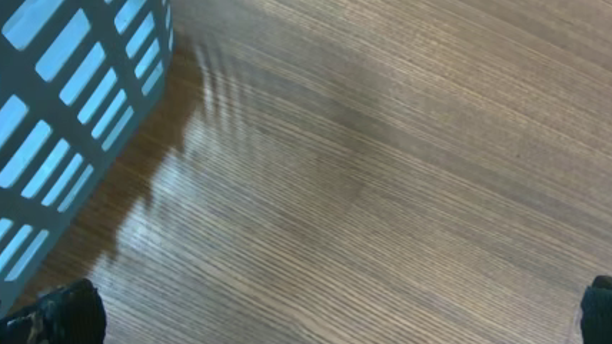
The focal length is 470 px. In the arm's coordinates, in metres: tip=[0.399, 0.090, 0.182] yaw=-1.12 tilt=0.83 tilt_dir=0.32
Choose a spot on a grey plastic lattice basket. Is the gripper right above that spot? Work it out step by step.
Grey plastic lattice basket: pixel (32, 33)
Where the gripper would land: (294, 314)
Gap right in the picture: about -0.095 m
Gap up in the picture: about 0.080 m
Picture right, in the arm's axes = (cos(yaw), sin(yaw)) = (cos(-1.12), sin(-1.12)) = (0.436, -0.900)
Picture up, in the arm's axes = (-sin(yaw), cos(yaw)) = (0.900, 0.436)
Move = gap right * picture right + gap up * picture up = -0.095 * (0.436, -0.900) + 0.080 * (0.900, 0.436) = (0.031, 0.120) m
Target = tip + move = (0.399, 0.090) + (0.031, 0.120) = (0.430, 0.210) m
Length of the move = sqrt(0.031^2 + 0.120^2) = 0.124 m
Lined up (within 0.02 m)? 0.124 >= 0.02, so no
